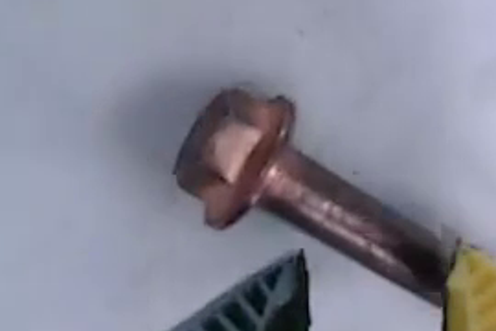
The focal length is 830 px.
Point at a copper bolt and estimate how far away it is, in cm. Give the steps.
Location: (298, 190)
Edge pixels: (187, 140), (412, 219)
Size in the image = √((412 - 187)² + (219 - 140)²) = 238 px
True size ≈ 4.2 cm
Depth = focal length × true size / size in the image = 830 × 4.2 / 238 = 14.6 cm
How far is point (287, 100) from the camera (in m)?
0.135
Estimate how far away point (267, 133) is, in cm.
13.0
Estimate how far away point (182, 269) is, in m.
0.142
